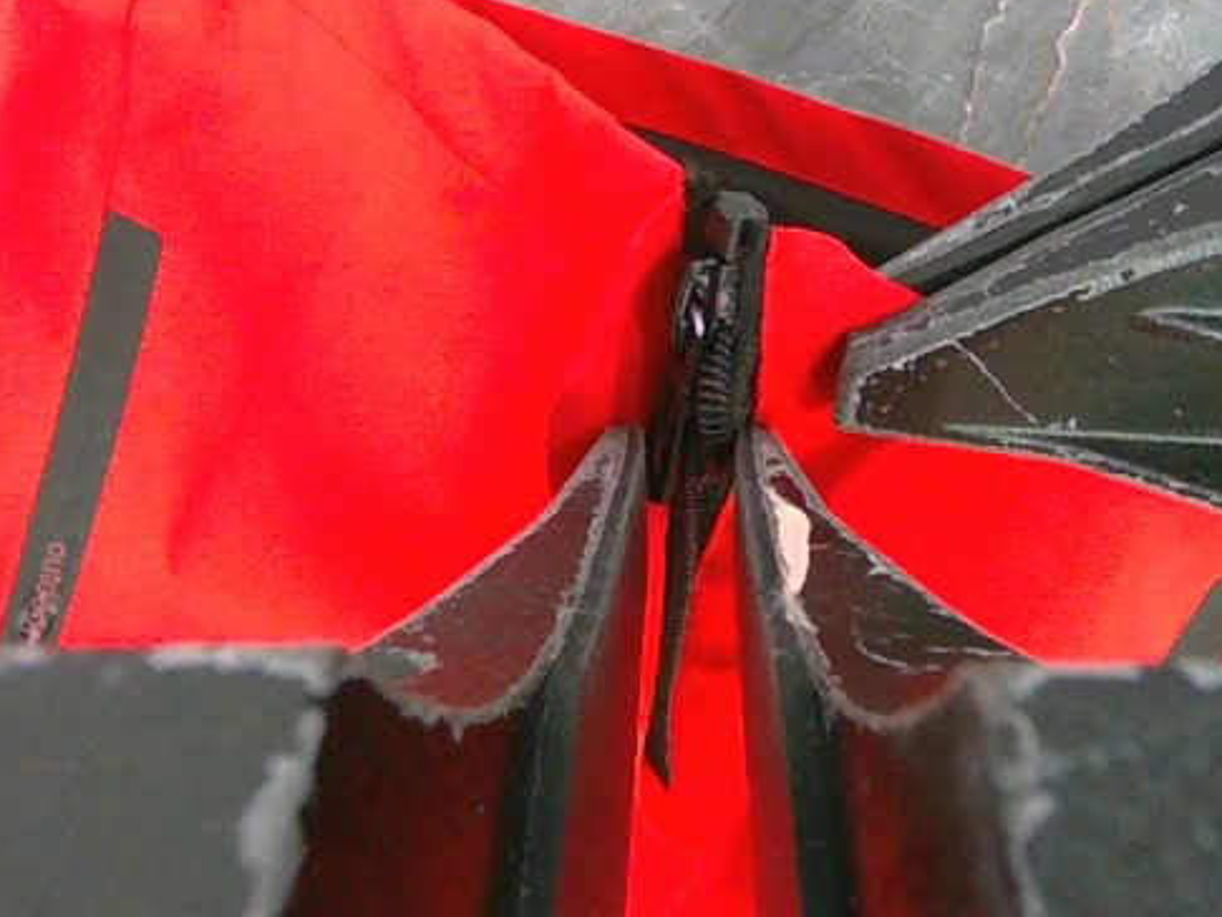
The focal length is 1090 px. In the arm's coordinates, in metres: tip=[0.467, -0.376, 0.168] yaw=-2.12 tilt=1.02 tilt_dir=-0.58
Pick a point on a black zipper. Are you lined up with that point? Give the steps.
Black zipper: at (706, 338)
Going straight down, the gripper lands at: (688, 452)
Offset right in the picture ≈ 0.003 m
Offset up in the picture ≈ 0.015 m
Picture right, in the arm's axes = (cos(yaw), sin(yaw)) = (cos(-2.12), sin(-2.12)) = (-0.522, -0.853)
Picture up, in the arm's axes = (-sin(yaw), cos(yaw)) = (0.853, -0.522)
Move = offset right * picture right + offset up * picture up = 0.003 * (-0.522, -0.853) + 0.015 * (0.853, -0.522) = (0.011, -0.010) m
New position = tip + move = (0.467, -0.376) + (0.011, -0.010) = (0.478, -0.386) m
Length of the move = sqrt(0.011^2 + (-0.010)^2) = 0.015 m
Lined up (within 0.02 m)? 0.015 < 0.02, so yes
